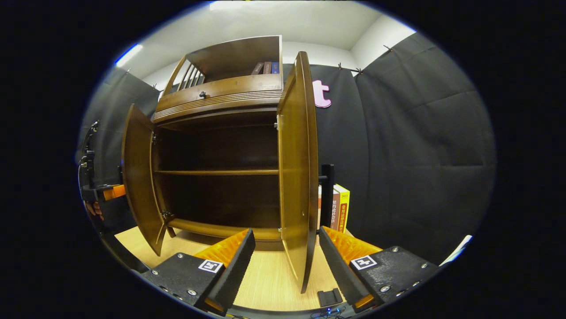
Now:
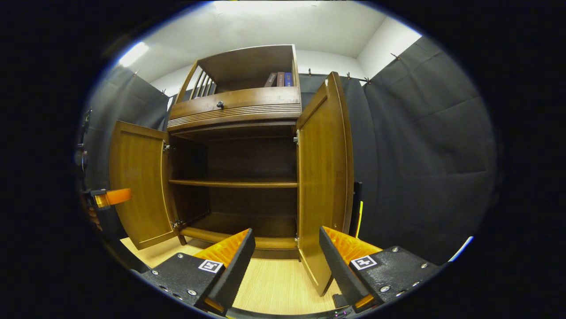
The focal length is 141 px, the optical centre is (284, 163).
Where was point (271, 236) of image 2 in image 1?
[256, 227]
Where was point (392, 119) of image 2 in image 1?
[384, 109]
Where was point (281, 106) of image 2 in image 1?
[262, 93]
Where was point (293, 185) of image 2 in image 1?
[274, 172]
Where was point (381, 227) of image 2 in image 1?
[373, 221]
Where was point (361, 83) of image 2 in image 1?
[353, 73]
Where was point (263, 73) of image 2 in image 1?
[250, 64]
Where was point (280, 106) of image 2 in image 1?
[261, 93]
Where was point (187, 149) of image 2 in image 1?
[174, 141]
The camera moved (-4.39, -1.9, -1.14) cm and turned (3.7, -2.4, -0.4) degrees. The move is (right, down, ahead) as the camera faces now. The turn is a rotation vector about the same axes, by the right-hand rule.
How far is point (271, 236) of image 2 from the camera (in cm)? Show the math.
In image 1: (256, 227)
Lens distortion: too large to triangulate
Depth by eye ≈ 52.9 cm
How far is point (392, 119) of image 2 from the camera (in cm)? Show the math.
In image 1: (384, 109)
Lens distortion: too large to triangulate
Depth by eye ≈ 79.8 cm
